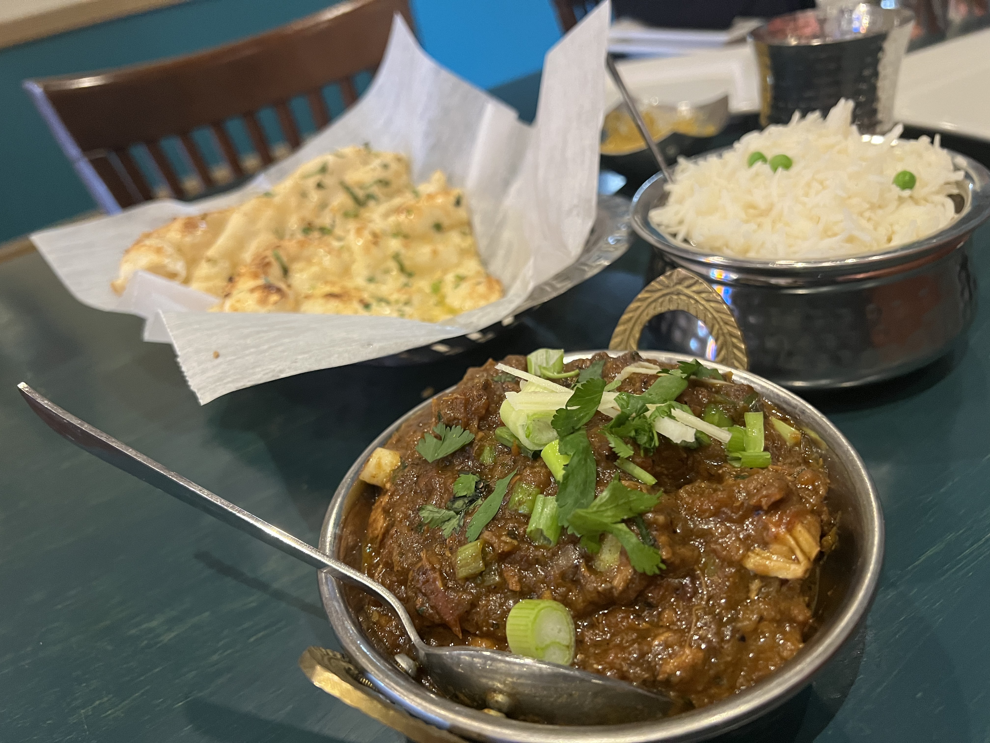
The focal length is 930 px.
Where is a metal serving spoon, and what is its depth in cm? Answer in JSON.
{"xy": [439, 665], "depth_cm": 23.3}
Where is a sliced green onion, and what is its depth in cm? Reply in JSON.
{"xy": [542, 631], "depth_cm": 23.0}
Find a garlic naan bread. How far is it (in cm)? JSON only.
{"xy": [331, 245], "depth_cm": 51.0}
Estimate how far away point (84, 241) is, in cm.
56.2
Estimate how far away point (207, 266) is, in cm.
50.9
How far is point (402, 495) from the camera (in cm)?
27.6
